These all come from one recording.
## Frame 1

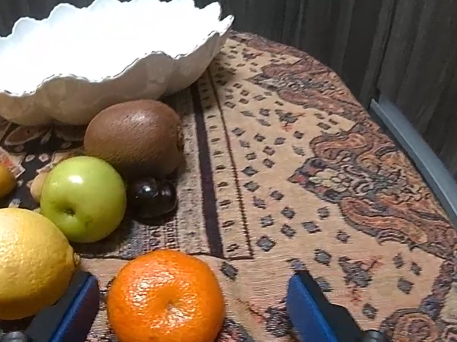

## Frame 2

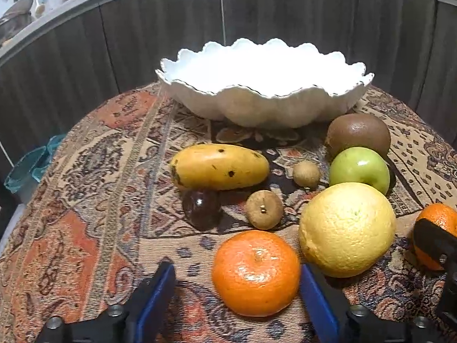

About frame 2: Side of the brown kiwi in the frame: right.
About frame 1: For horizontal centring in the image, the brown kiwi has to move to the right.
